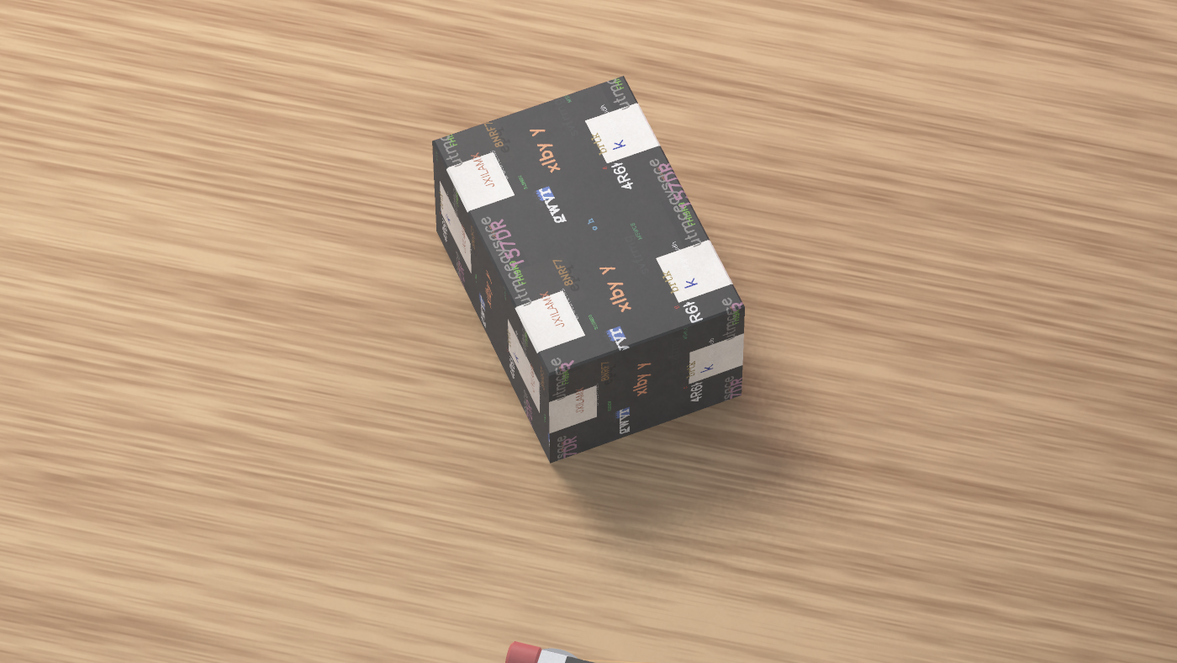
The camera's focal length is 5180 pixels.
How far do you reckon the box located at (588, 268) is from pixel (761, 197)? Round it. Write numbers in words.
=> twelve centimetres
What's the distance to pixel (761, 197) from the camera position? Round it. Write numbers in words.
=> two hundred four centimetres
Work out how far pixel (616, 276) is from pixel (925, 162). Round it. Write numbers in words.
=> seventeen centimetres
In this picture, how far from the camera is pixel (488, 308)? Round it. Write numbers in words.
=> one hundred ninety-eight centimetres
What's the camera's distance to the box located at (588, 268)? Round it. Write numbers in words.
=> one hundred ninety-four centimetres
